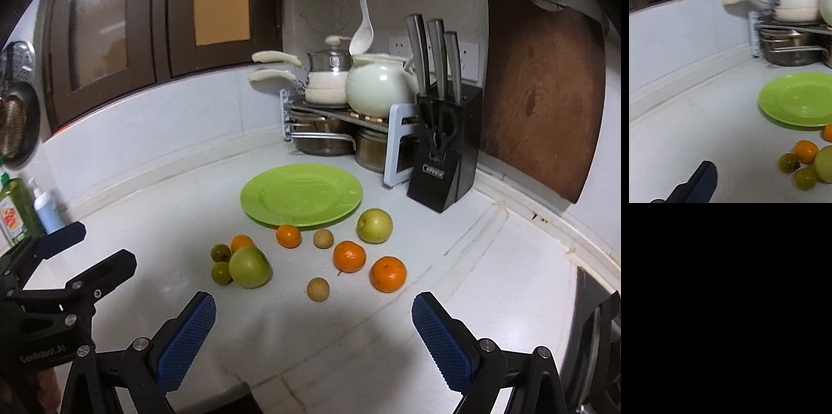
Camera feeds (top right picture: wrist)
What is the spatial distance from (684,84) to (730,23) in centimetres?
24.2

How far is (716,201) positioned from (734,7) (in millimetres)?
564

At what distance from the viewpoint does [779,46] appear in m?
0.573

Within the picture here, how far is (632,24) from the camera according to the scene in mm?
449

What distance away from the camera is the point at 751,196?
0.251m

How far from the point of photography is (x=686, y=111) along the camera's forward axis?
1.587 feet

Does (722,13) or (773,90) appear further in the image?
(722,13)

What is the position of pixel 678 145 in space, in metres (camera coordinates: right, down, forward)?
(-0.104, 0.082, 0.379)

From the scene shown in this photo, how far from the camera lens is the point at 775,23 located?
1.882 ft

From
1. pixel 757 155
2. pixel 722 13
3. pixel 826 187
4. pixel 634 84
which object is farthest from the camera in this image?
pixel 722 13

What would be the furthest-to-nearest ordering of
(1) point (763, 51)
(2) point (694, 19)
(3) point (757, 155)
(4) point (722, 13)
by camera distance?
(1) point (763, 51) > (4) point (722, 13) > (2) point (694, 19) > (3) point (757, 155)

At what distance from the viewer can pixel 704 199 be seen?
97mm

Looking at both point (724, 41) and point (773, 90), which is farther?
point (724, 41)

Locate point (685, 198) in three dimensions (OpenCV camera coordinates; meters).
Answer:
(-0.022, 0.041, 0.082)

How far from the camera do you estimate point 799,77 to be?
490 millimetres

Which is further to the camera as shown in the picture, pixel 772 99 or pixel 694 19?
pixel 694 19

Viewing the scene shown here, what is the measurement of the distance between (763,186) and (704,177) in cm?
19.0

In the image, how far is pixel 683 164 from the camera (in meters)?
0.332

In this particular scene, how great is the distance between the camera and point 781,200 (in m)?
0.234

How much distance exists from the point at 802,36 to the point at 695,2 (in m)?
0.325

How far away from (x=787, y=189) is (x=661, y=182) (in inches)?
7.92

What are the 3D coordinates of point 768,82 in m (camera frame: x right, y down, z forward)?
(0.101, -0.051, 0.532)

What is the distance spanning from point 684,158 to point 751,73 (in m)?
0.350
